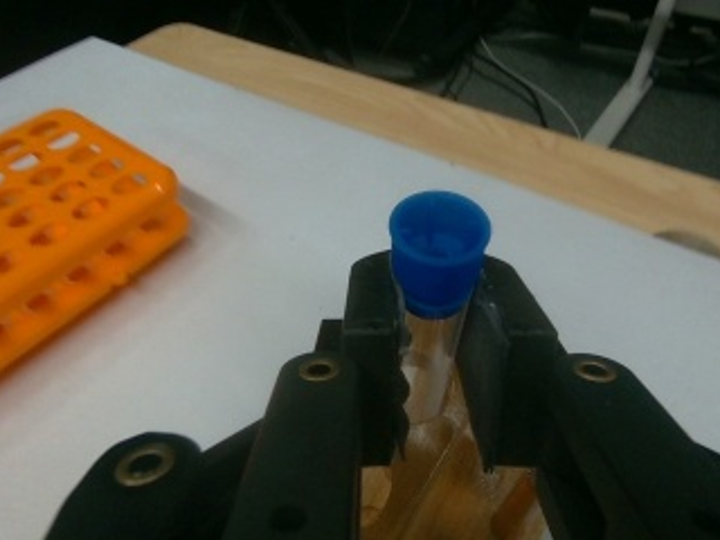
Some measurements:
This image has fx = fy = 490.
the spot at pixel column 1, row 469 or the blue-capped tube at pixel column 439, row 250 farther away: the spot at pixel column 1, row 469
the spot at pixel column 219, row 172 depth: 33.6 cm
lens-to-spot at pixel column 552, row 79 distance: 158.3 cm
the spot at pixel column 554, row 70 z-depth: 161.5 cm
the blue-capped tube at pixel column 439, row 250 to the spot at pixel column 219, row 172 dist: 29.4 cm
point-to-point distance the spot at pixel column 552, row 79–the spot at pixel column 554, row 70: 5.8 cm
farther one between the spot at pixel column 311, row 262 and the spot at pixel column 541, row 115: the spot at pixel column 541, row 115
depth to the spot at pixel column 588, row 79: 156.8 cm
